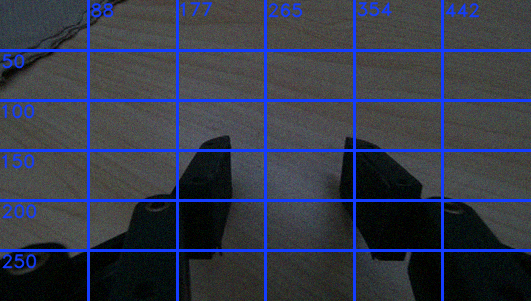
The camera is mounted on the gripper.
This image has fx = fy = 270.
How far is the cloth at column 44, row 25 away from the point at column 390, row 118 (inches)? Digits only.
7.8
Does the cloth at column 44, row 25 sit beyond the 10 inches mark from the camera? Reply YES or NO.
NO
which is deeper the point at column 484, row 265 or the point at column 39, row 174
point at column 39, row 174
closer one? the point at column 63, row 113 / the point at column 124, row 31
point at column 63, row 113
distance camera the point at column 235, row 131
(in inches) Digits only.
4.9
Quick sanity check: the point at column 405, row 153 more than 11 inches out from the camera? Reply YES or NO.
NO
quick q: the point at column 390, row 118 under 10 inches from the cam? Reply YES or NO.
YES
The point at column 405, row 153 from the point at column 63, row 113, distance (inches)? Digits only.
6.2
